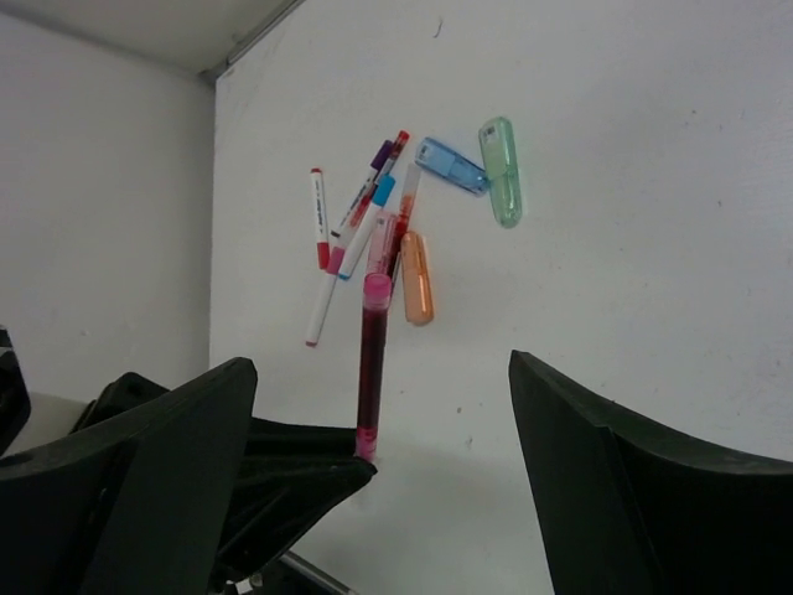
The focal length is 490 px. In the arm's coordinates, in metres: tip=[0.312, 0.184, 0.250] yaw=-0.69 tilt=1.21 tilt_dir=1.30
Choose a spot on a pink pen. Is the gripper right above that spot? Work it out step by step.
Pink pen: at (376, 284)
Spot straight below the gripper: (662, 365)
Error right in the image ≈ -0.012 m
Error up in the image ≈ 0.027 m
Image right, in the arm's axes = (cos(yaw), sin(yaw)) = (cos(-0.69), sin(-0.69)) = (0.771, -0.637)
Image up, in the arm's axes = (-sin(yaw), cos(yaw)) = (0.637, 0.771)
Move = error right · image right + error up · image up = -0.012 · (0.771, -0.637) + 0.027 · (0.637, 0.771) = (0.008, 0.028) m
Goal = tip + move = (0.312, 0.184) + (0.008, 0.028) = (0.320, 0.212) m
Length of the move = √(0.008² + 0.028²) = 0.029 m
Lined up (within 0.02 m)? 0.029 ≥ 0.02, so no
